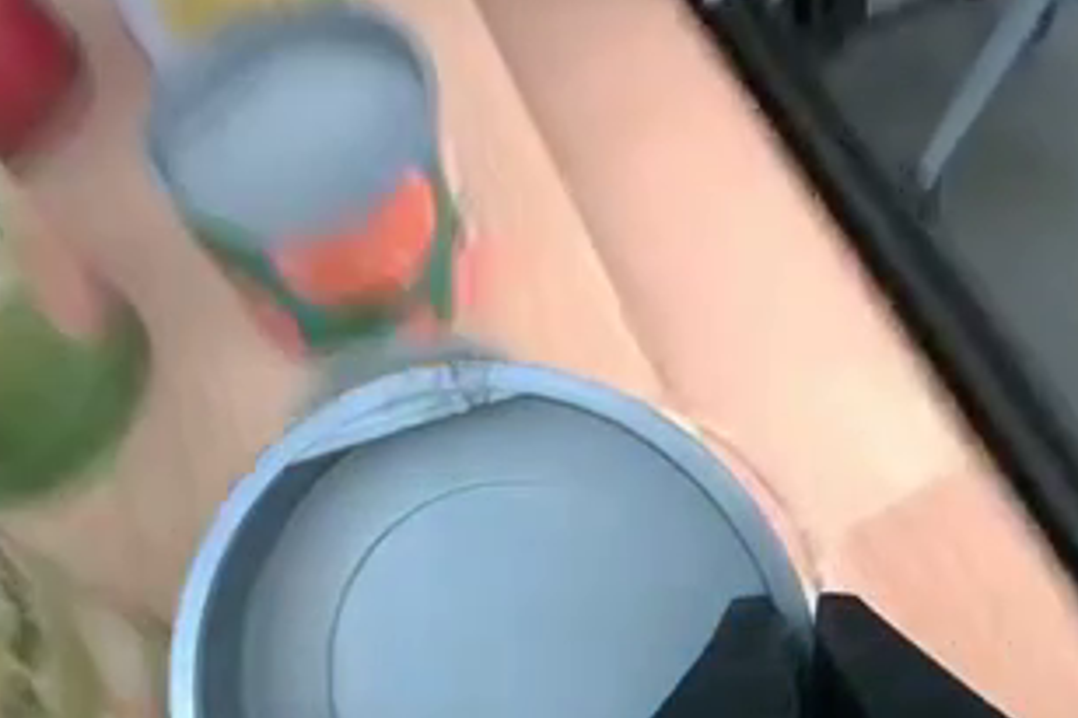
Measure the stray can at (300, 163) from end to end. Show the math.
Physical span ≈ 7.4 cm
Edge pixels: (269, 16), (339, 349)
Apparent span = √((339 − 269)² + (349 − 16)²) = 340 px
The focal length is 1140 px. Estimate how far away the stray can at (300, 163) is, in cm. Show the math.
Depth = focal length × physical span ÷ apparent span = 1140 × 7.4 ÷ 340 = 24.8 cm
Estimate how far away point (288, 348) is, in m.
0.273
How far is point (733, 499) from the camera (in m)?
0.108
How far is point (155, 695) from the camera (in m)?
0.222
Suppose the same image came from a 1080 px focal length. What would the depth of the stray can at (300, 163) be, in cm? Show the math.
Depth = focal length × physical span ÷ apparent span = 1080 × 7.4 ÷ 340 = 23.5 cm
